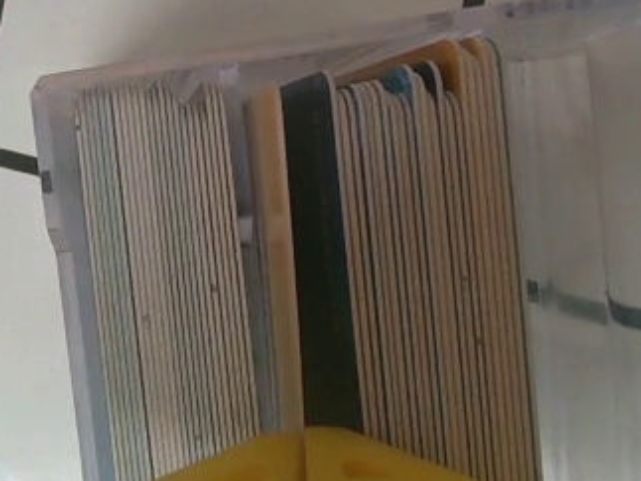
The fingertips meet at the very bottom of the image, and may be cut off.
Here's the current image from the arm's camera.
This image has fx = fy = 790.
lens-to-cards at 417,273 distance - 9.0 cm.
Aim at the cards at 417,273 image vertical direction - Up.
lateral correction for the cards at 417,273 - 1.3 cm to the right.
